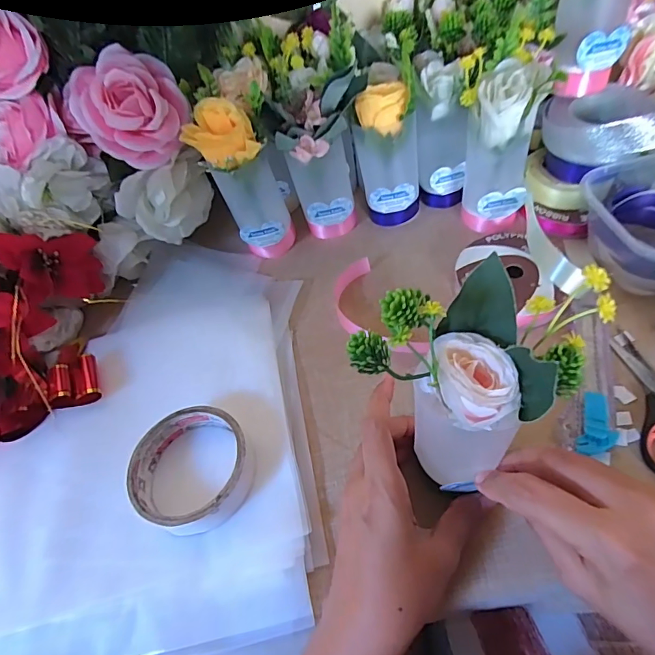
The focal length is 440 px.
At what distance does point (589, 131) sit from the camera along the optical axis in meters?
0.374

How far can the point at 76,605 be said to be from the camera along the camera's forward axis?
0.945 feet

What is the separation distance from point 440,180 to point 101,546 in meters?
0.428

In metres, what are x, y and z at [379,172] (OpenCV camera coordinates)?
(0.052, -0.155, 0.439)

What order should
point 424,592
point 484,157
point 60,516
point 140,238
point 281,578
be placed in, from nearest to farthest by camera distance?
point 424,592 < point 281,578 < point 60,516 < point 484,157 < point 140,238

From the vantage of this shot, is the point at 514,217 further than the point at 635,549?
Yes

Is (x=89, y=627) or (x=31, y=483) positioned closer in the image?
(x=89, y=627)

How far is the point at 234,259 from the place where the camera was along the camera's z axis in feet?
1.555

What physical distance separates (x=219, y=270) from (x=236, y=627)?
316 millimetres

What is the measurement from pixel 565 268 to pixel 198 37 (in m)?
0.366

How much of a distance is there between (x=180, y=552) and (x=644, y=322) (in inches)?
15.22

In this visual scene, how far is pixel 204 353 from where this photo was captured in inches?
15.52

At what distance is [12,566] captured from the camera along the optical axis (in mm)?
312

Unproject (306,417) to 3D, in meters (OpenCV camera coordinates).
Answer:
(-0.016, 0.071, 0.347)

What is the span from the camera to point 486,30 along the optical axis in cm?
36.1

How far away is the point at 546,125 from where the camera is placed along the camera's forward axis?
1.302ft

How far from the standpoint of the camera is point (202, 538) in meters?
0.300

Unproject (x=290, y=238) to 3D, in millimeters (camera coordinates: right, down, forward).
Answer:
(-40, -95, 470)

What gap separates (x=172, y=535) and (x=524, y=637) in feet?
0.944

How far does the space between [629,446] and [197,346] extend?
1.131 ft

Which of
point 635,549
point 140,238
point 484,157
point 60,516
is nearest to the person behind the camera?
point 635,549

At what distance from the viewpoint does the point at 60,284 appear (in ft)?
1.335
